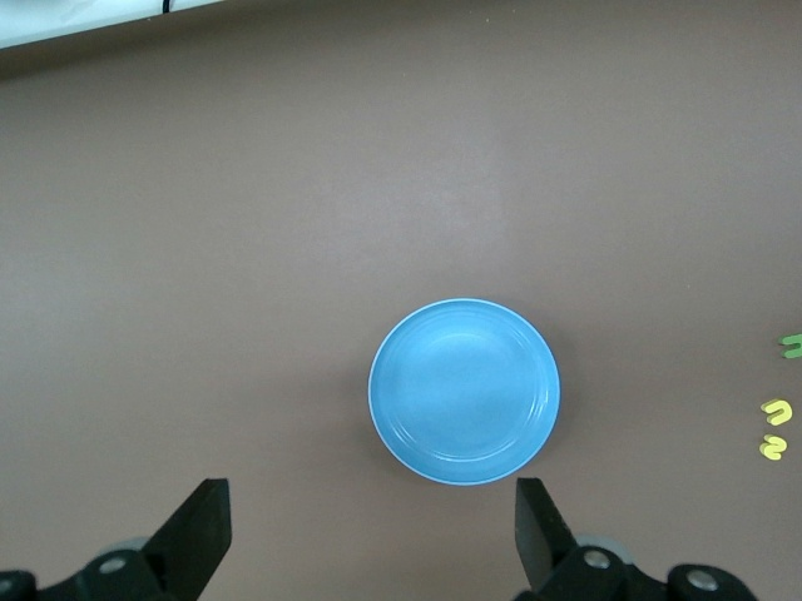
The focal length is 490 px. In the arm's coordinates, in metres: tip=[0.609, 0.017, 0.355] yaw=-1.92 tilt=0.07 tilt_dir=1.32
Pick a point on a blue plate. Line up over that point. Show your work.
Blue plate: pixel (464, 391)
Spot straight below the gripper: (418, 333)
Gap right in the picture ≈ 0.049 m
Gap up in the picture ≈ -0.063 m
Picture right, in the arm's axes = (cos(yaw), sin(yaw)) = (cos(-1.92), sin(-1.92)) = (-0.342, -0.940)
Picture up, in the arm's axes = (-sin(yaw), cos(yaw)) = (0.940, -0.342)
Move = gap right × picture right + gap up × picture up = 0.049 × (-0.342, -0.940) + (-0.063) × (0.940, -0.342) = (-0.076, -0.025) m
Target = tip + move = (0.609, 0.017) + (-0.076, -0.025) = (0.533, -0.008) m
Distance to move = √((-0.076)² + (-0.025)²) = 0.080 m
Lined up to begin with (within 0.02 m)? 0.080 ≥ 0.02, so no
